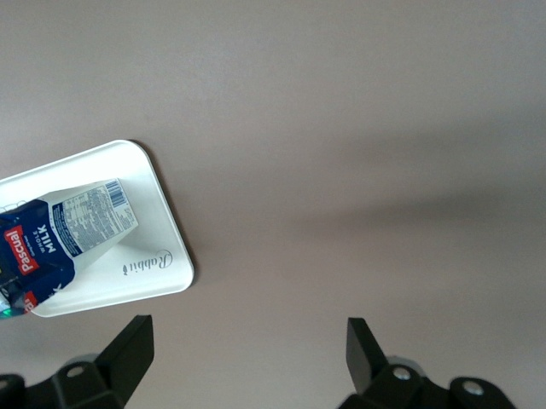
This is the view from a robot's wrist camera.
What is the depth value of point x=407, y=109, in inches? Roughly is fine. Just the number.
14
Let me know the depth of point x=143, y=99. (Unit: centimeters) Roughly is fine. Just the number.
40
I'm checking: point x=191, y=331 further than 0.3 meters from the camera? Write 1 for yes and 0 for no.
1
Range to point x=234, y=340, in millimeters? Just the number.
493
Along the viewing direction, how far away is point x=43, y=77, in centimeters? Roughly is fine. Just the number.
41
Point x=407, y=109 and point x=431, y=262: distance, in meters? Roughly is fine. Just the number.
0.19
